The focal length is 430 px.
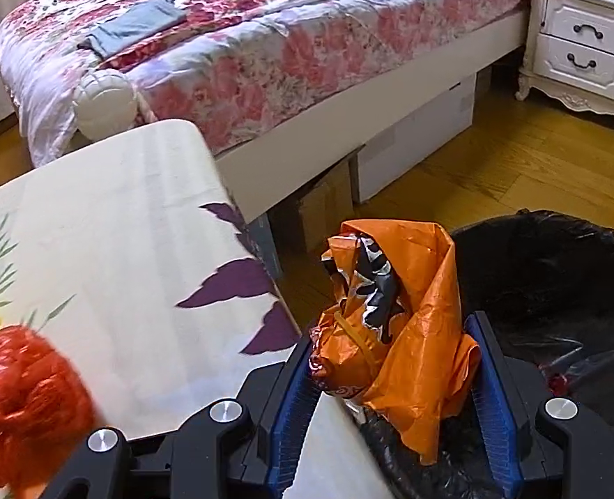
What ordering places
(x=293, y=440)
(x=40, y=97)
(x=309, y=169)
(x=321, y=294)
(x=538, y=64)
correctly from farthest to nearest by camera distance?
(x=538, y=64)
(x=321, y=294)
(x=309, y=169)
(x=40, y=97)
(x=293, y=440)

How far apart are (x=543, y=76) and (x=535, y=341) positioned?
156.4 centimetres

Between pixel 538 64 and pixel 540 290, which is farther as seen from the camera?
pixel 538 64

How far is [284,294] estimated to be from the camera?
3.368 ft

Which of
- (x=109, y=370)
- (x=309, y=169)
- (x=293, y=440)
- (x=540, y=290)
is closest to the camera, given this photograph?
(x=293, y=440)

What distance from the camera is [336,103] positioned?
0.878 metres

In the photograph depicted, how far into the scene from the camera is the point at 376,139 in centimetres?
111.4

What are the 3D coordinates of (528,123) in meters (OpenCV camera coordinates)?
(0.858, -0.496, 1.466)

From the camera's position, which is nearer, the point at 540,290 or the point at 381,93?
the point at 540,290

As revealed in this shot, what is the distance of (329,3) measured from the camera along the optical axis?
759mm

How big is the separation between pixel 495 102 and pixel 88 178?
1.715 m

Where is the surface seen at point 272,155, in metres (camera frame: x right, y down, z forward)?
(-0.069, -0.180, 0.820)

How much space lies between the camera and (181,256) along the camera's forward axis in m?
0.235

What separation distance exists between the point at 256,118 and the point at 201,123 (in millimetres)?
120

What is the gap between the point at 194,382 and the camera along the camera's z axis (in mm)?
177

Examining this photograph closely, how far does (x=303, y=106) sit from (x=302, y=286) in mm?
433

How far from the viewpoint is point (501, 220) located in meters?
0.314

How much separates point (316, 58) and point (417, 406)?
31.11 inches

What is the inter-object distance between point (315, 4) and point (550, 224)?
26.07 inches

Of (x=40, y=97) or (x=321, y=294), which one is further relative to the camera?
(x=321, y=294)

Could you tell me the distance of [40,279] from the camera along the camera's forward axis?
23.4 centimetres

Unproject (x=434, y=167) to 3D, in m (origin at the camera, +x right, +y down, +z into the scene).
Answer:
(0.408, -0.265, 1.320)

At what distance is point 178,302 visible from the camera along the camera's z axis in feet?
0.693
